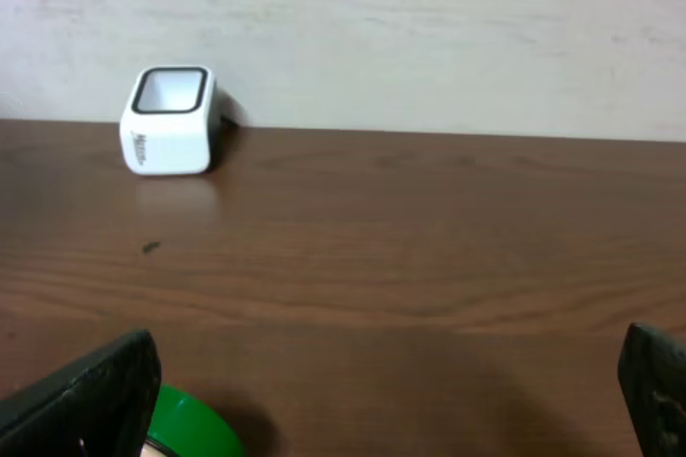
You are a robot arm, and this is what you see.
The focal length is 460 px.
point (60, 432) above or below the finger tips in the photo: below
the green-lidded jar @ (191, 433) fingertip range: 13.8 centimeters
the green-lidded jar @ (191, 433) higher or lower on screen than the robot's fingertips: lower
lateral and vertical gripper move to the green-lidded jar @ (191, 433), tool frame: 7.9 centimeters left, then 9.6 centimeters down
